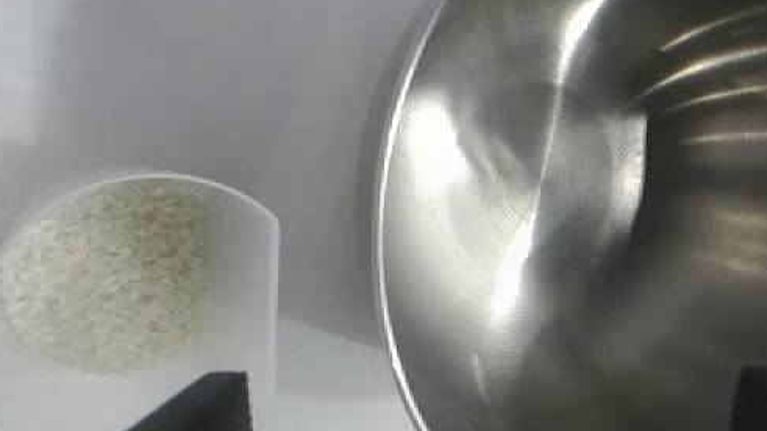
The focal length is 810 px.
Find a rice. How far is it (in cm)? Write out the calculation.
Position in the image: (100, 280)
Edge pixels: (102, 186), (102, 372)
Apparent size = 372 - 186 = 186 px
True size ≈ 5.9 cm
Depth = focal length × true size / apparent size = 810 × 5.9 / 186 = 25.7 cm
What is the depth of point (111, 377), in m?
0.262
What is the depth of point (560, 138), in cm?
32.1
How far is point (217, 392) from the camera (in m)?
0.109
